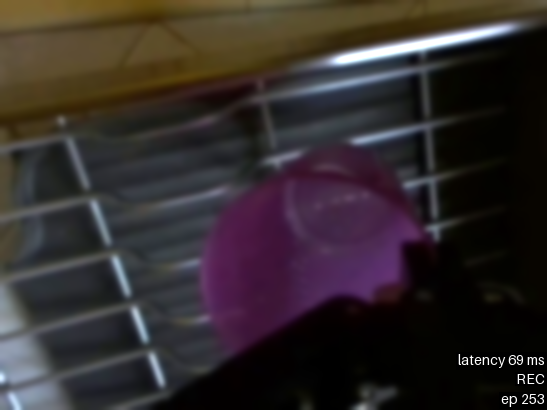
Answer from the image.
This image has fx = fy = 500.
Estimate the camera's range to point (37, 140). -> About 0.243 m
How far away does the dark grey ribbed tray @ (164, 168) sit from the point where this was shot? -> About 0.261 m
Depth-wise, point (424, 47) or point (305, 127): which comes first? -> Point (424, 47)
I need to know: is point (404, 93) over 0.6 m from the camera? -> No
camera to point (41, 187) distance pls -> About 0.261 m
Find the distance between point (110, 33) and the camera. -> About 0.273 m
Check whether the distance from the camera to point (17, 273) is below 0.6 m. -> Yes
